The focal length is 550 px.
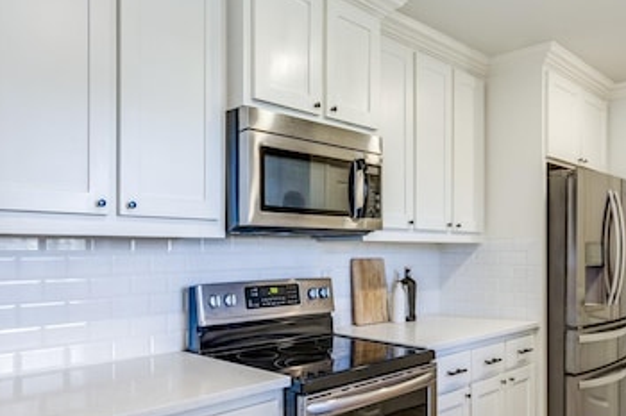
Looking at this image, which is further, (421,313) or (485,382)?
(421,313)

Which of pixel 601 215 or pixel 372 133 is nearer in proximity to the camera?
pixel 372 133

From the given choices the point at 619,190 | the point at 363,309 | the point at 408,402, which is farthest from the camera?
the point at 619,190

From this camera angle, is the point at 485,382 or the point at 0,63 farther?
the point at 485,382

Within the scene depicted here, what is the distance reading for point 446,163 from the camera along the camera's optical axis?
3.14 meters

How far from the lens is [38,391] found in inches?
59.8

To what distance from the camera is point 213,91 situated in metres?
2.00

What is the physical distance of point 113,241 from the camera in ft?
6.56

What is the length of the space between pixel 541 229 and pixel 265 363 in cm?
196

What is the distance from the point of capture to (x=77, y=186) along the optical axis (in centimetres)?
163

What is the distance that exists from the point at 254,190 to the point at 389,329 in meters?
1.26

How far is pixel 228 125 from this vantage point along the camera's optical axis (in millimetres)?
2032

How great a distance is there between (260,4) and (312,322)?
54.9 inches

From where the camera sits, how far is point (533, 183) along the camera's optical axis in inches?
126

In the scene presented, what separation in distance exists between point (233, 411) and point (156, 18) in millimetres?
1282

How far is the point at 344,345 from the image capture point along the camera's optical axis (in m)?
2.36

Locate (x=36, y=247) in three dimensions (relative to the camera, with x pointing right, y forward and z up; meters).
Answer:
(-0.91, 1.81, -0.13)

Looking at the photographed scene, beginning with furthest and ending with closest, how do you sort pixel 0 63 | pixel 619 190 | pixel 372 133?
pixel 619 190, pixel 372 133, pixel 0 63

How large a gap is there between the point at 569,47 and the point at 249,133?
2.21 m

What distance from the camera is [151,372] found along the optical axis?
5.81 ft

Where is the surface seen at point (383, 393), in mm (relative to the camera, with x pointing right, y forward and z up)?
(257, 1950, -680)

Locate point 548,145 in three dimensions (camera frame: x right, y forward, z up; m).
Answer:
(1.37, 3.22, 0.36)

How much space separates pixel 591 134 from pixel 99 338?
3300 millimetres
